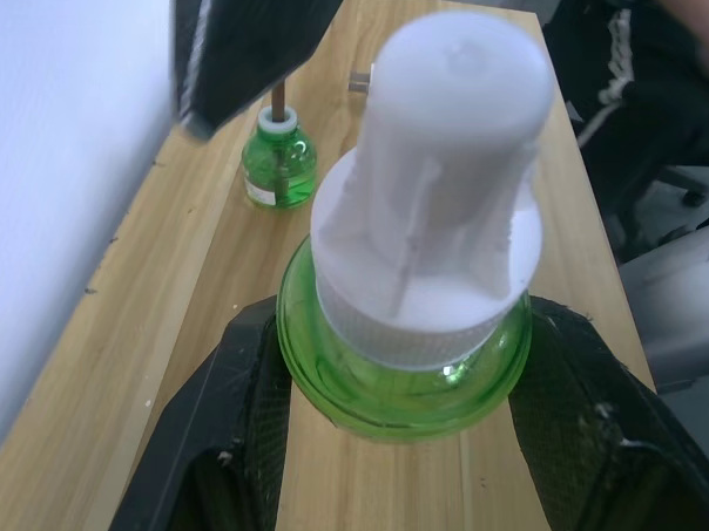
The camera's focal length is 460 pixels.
Report the depth value at the point at 325,522. Roughly is fine. Spell it out. Answer: Twenty-one centimetres.
Would you say the bottle at 409,348 or the point at 639,86 is farther from the camera? Answer: The point at 639,86.
Report the depth value at the point at 618,495. Roughly is fine. Spell it out. Answer: Six centimetres.
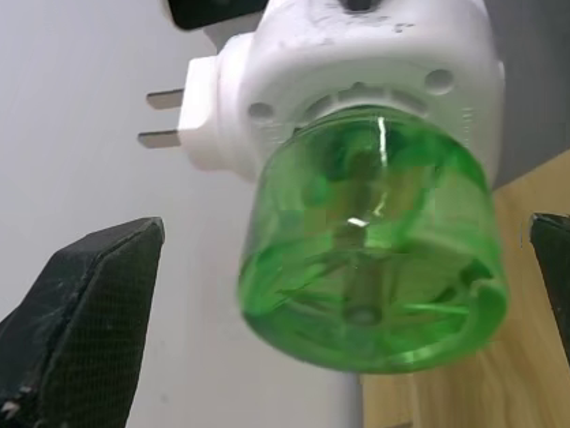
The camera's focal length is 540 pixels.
Report the depth value at the liquid bottle at 371,247. Roughly is fine. Spell it out. Answer: Eight centimetres.
Report the depth value at the point at 312,258. Roughly is fine. Spell it out. Answer: Eight centimetres.
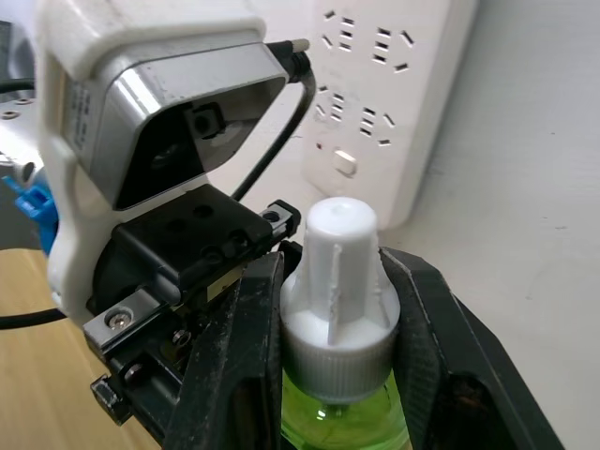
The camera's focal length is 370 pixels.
Report the depth value at the point at 396,298. Roughly is fine. Spell it out. Answer: Eight centimetres.
Report the depth value at the liquid bottle at 332,281. Roughly is fine. Spell it out. Answer: Seven centimetres.
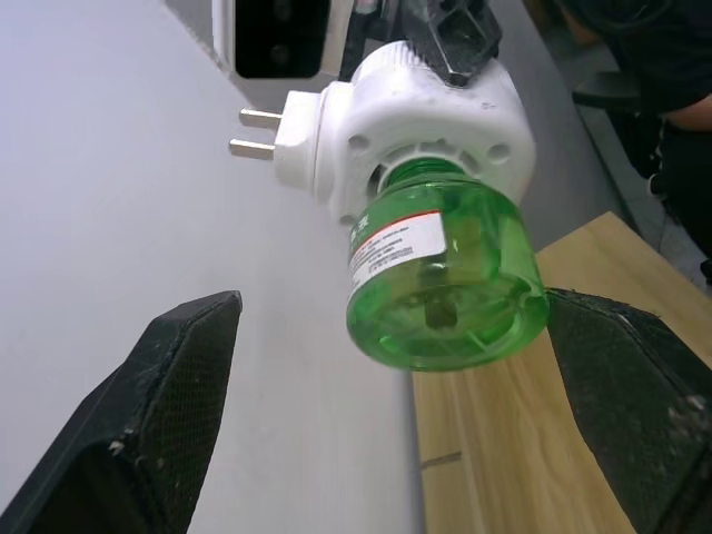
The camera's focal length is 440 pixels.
Report the depth value at the bottle at 445,278. Roughly is fine. Spell it out. Answer: Nine centimetres.
Report the depth value at the point at 220,334. Roughly is fine. Spell it out. Answer: Nine centimetres.
